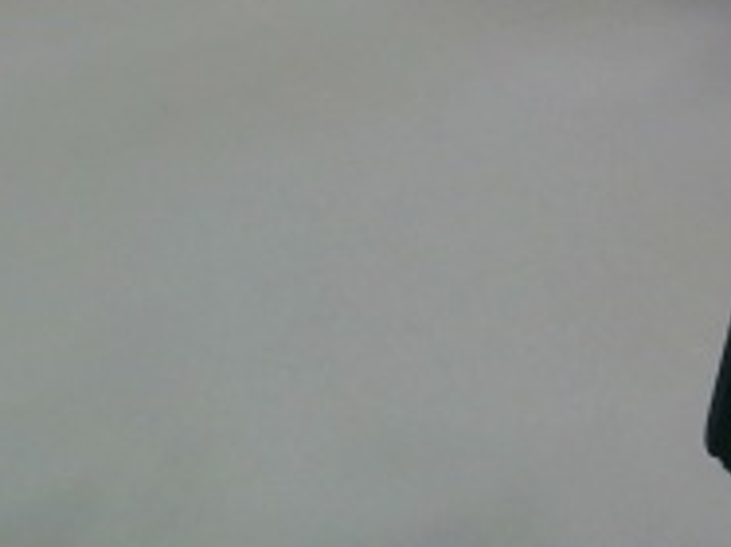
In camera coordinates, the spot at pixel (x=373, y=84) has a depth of 13.7 in.
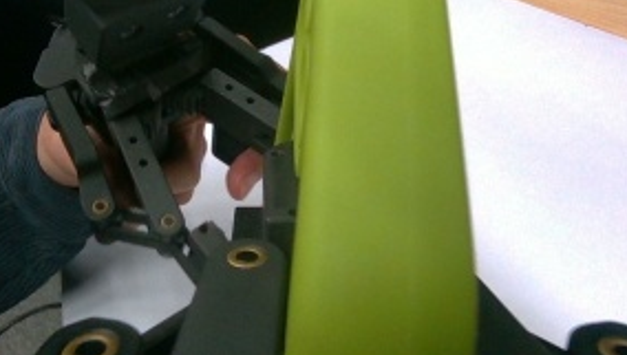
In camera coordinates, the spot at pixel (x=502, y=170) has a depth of 13.6 in.
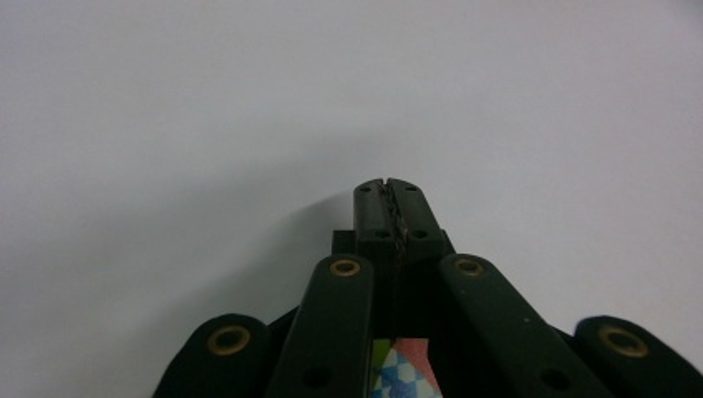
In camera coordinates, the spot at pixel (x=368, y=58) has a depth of 6.0 in.
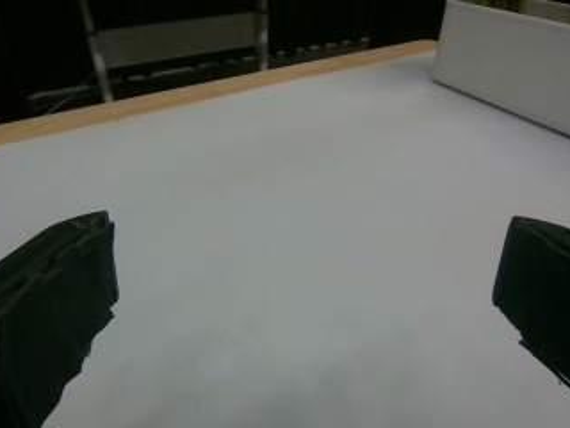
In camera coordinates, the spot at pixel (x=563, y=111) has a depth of 15.3 in.
